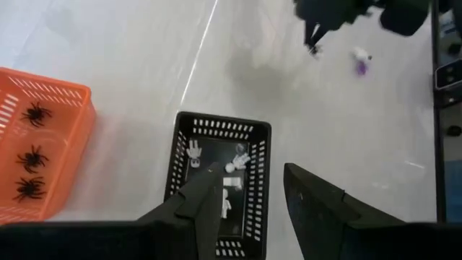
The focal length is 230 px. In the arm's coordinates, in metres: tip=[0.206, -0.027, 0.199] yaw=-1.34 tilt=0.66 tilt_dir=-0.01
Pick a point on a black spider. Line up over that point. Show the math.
Black spider: pixel (32, 161)
Going straight down, the gripper lands at: (213, 190)
Error right in the image ≈ -0.216 m
Error up in the image ≈ 0.032 m
Image right, in the arm's axes = (cos(yaw), sin(yaw)) = (cos(-1.34), sin(-1.34)) = (0.229, -0.973)
Image up, in the arm's axes = (-sin(yaw), cos(yaw)) = (0.973, 0.229)
Move = error right × image right + error up × image up = -0.216 × (0.229, -0.973) + 0.032 × (0.973, 0.229) = (-0.018, 0.217) m
Goal = tip + move = (0.206, -0.027) + (-0.018, 0.217) = (0.188, 0.190) m
Length of the move = √((-0.018)² + 0.217²) = 0.218 m
Already lined up (within 0.02 m)? 0.218 ≥ 0.02, so no
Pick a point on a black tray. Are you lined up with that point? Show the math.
Black tray: pixel (225, 134)
Going straight down, the gripper lands at: (213, 190)
Error right in the image ≈ 0.012 m
Error up in the image ≈ 0.071 m
Image right, in the arm's axes = (cos(yaw), sin(yaw)) = (cos(-1.34), sin(-1.34)) = (0.229, -0.973)
Image up, in the arm's axes = (-sin(yaw), cos(yaw)) = (0.973, 0.229)
Move = error right × image right + error up × image up = 0.012 × (0.229, -0.973) + 0.071 × (0.973, 0.229) = (0.072, 0.005) m
Goal = tip + move = (0.206, -0.027) + (0.072, 0.005) = (0.278, -0.022) m
Length of the move = √(0.072² + 0.005²) = 0.072 m
Lined up (within 0.02 m)? 0.072 ≥ 0.02, so no
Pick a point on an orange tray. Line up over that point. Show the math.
Orange tray: pixel (34, 179)
Going straight down, the gripper lands at: (213, 190)
Error right in the image ≈ -0.210 m
Error up in the image ≈ 0.011 m
Image right, in the arm's axes = (cos(yaw), sin(yaw)) = (cos(-1.34), sin(-1.34)) = (0.229, -0.973)
Image up, in the arm's axes = (-sin(yaw), cos(yaw)) = (0.973, 0.229)
Move = error right × image right + error up × image up = -0.210 × (0.229, -0.973) + 0.011 × (0.973, 0.229) = (-0.037, 0.207) m
Goal = tip + move = (0.206, -0.027) + (-0.037, 0.207) = (0.169, 0.180) m
Length of the move = √((-0.037)² + 0.207²) = 0.210 m
Already lined up (within 0.02 m)? 0.210 ≥ 0.02, so no
